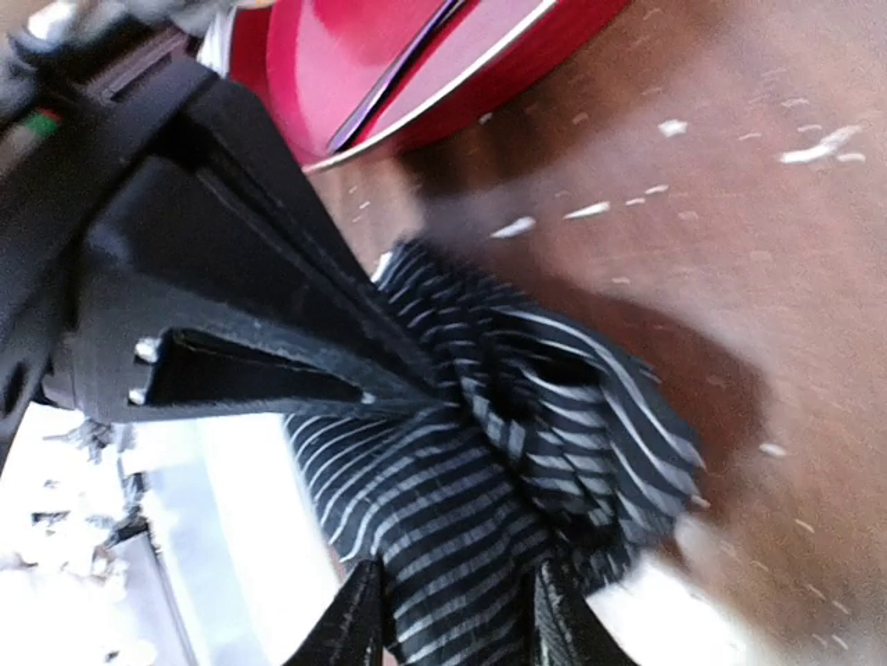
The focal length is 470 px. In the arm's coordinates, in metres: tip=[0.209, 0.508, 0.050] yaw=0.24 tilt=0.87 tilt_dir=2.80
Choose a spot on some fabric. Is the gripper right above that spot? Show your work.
Fabric: at (549, 454)
Spot straight below the gripper: (457, 583)
Gap right in the picture ≈ 0.010 m
Gap up in the picture ≈ 0.026 m
Picture right, in the arm's axes = (cos(yaw), sin(yaw)) = (cos(0.24), sin(0.24)) = (0.971, 0.238)
Picture up, in the arm's axes = (-sin(yaw), cos(yaw)) = (-0.238, 0.971)
Move = gap right × picture right + gap up × picture up = 0.010 × (0.971, 0.238) + 0.026 × (-0.238, 0.971) = (0.004, 0.028) m
Target = tip + move = (0.209, 0.508) + (0.004, 0.028) = (0.213, 0.536) m
Length of the move = √(0.004² + 0.028²) = 0.028 m
Lined up (within 0.02 m)? 0.028 ≥ 0.02, so no
